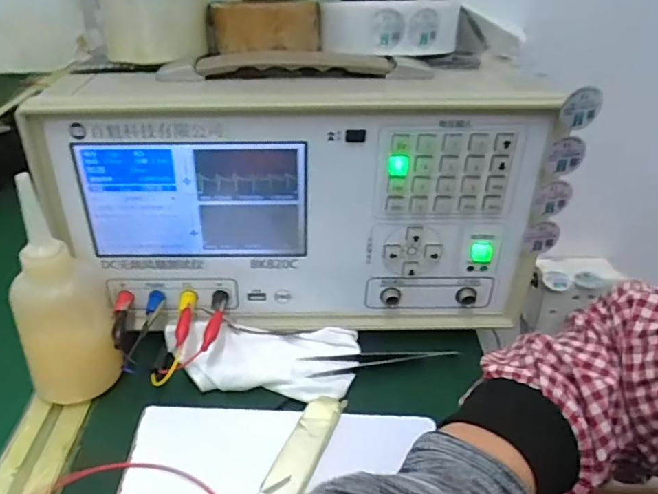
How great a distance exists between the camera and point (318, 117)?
0.343 m

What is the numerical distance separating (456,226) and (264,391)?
0.602ft

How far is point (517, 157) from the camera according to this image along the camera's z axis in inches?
14.41

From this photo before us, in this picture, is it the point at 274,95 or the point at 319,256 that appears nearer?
the point at 274,95

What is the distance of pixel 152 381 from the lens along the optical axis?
364 mm

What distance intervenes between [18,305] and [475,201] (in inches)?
12.49

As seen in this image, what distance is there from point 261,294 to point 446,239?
0.482 feet

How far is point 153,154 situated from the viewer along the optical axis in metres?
0.356

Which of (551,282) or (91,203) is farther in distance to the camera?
(551,282)

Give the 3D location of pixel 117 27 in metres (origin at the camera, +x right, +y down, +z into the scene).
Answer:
(-0.158, -0.164, 0.393)

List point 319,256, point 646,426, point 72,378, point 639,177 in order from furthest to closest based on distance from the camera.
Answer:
point 639,177 → point 319,256 → point 72,378 → point 646,426

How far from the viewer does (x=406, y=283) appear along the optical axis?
41.9 cm

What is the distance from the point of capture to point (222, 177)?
368mm

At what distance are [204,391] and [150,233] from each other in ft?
0.404

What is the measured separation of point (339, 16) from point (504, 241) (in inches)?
8.34

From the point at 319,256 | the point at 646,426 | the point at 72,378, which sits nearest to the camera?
the point at 646,426

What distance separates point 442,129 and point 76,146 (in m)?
0.242

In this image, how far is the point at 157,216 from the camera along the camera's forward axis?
0.382 m

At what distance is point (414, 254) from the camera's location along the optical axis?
405mm

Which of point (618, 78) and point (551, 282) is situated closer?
point (618, 78)

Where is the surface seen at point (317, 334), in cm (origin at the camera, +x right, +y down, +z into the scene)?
(-1.0, 6.9, 42.5)

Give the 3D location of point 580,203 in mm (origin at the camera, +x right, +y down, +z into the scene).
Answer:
(272, -46, 605)

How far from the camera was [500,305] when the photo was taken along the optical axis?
1.418 feet
